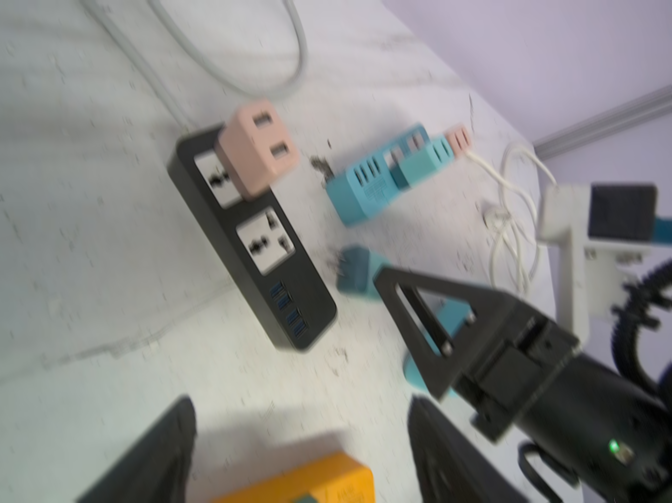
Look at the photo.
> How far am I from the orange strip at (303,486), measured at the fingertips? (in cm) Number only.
14.2
